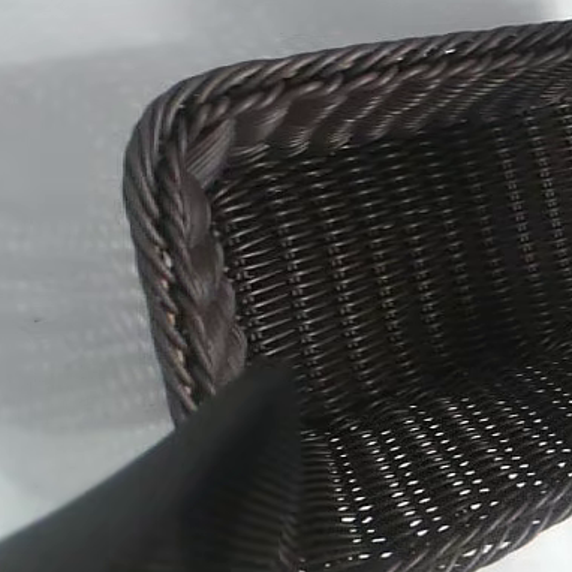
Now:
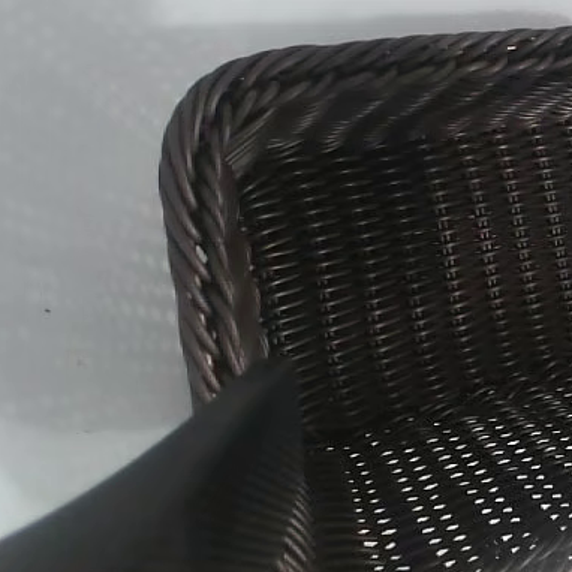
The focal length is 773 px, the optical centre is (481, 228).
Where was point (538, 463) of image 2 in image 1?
[506, 437]
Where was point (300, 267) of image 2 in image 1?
[273, 265]
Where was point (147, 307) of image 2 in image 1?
[129, 311]
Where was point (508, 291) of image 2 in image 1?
[475, 277]
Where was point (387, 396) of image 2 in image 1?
[364, 382]
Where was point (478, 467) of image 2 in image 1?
[450, 445]
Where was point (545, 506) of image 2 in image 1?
[513, 476]
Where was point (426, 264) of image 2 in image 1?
[394, 256]
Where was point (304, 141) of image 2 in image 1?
[270, 147]
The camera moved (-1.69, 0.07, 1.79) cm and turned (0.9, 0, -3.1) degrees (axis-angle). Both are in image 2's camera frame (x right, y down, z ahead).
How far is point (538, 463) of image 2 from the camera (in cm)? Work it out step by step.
Same point in image 1: (506, 437)
Lens distortion: small
With the camera's turn undone = (506, 437) rotated by (-0.9, 0, 3.1) degrees = (494, 451)
Disparity in x = 494 − 538 = -44 px
Pixels from centre = 494 − 481 = 13 px
Depth = (focal length × move right − pixels from centre × move ahead) ÷ disparity = (773 × (-1.69) − 13 × 1.79) ÷ (-44) = (-1306.37 − 23.27) ÷ (-44) = -1329.64 ÷ (-44) = 30.2 cm
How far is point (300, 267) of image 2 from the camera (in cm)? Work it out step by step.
Same point in image 1: (273, 265)
Lens distortion: small
With the camera's turn undone = (273, 265) rotated by (-0.9, 0, 3.1) degrees = (271, 266)
Disparity in x = 271 − 300 = -29 px
Pixels from centre = 271 − 481 = -210 px
Depth = (focal length × move right − pixels from centre × move ahead) ÷ disparity = (773 × (-1.69) − (-210) × 1.79) ÷ (-29) = (-1306.37 − (-375.9)) ÷ (-29) = -930.47 ÷ (-29) = 32.1 cm
